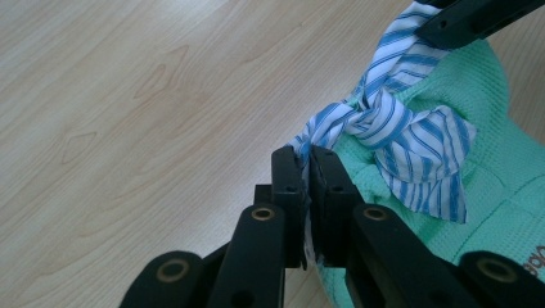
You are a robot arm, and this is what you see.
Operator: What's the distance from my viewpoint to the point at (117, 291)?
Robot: 0.172 m
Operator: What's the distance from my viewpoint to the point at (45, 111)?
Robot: 0.214 m
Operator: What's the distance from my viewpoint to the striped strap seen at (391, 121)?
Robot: 0.104 m
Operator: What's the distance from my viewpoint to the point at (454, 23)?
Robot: 0.113 m
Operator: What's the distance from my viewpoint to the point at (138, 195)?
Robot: 0.191 m
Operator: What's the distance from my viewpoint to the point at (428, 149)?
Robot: 0.124 m
